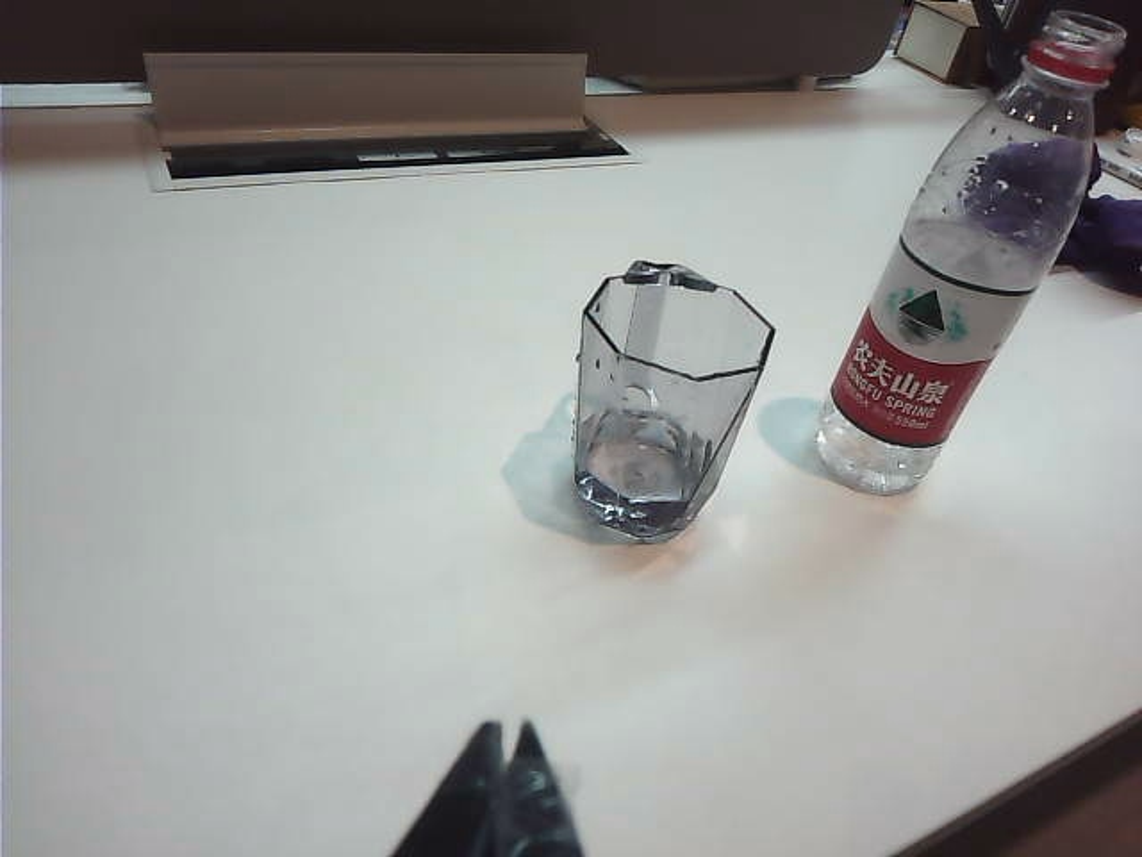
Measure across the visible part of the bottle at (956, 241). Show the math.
True size ~ 6.5 cm
Edge pixels: (906, 214), (1039, 287)
Apparent size = sqrt((1039 - 906)**2 + (287 - 214)**2) = 152 px
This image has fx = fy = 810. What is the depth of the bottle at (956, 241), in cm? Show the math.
Distance from the camera = focal length * true size / apparent size = 810 * 6.5 / 152 = 34.6 cm
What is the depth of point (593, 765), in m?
0.296
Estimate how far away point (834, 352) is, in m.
0.532
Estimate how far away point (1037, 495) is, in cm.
45.1
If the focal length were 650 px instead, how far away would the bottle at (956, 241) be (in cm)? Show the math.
Distance from the camera = focal length * true size / apparent size = 650 * 6.5 / 152 = 27.8 cm
